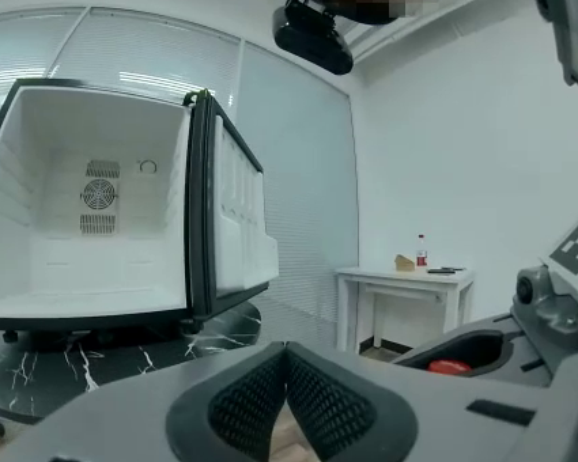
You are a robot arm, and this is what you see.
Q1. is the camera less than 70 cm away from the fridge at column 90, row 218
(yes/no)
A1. Yes

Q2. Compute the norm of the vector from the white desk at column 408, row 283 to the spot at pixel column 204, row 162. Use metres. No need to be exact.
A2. 1.05

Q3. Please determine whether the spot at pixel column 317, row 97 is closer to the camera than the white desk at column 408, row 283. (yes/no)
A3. No

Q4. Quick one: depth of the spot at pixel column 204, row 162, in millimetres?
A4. 353

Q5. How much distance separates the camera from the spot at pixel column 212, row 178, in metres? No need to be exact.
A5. 0.36

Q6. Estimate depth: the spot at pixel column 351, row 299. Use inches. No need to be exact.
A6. 56

